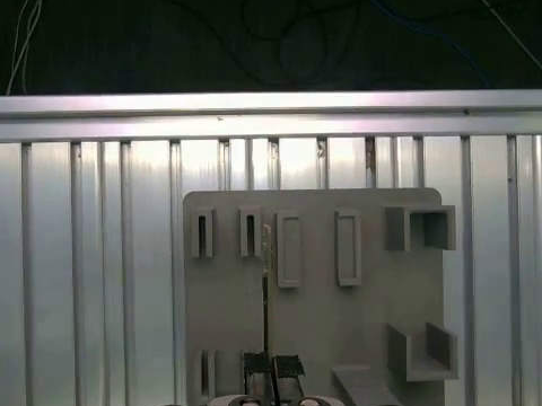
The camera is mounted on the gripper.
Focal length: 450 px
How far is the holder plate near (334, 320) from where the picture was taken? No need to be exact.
~14 inches
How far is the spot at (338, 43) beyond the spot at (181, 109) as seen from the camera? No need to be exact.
~34 inches
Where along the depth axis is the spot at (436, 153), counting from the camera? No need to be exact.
~15 inches
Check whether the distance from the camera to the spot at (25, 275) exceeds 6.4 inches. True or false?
True
